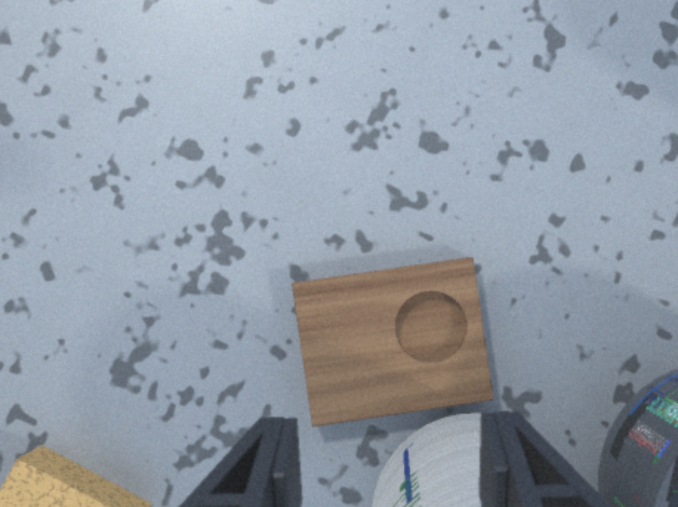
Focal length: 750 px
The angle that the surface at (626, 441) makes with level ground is 85 degrees.
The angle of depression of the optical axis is 86 degrees.
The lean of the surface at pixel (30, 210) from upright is 90 degrees.
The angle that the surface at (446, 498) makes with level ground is 90 degrees.
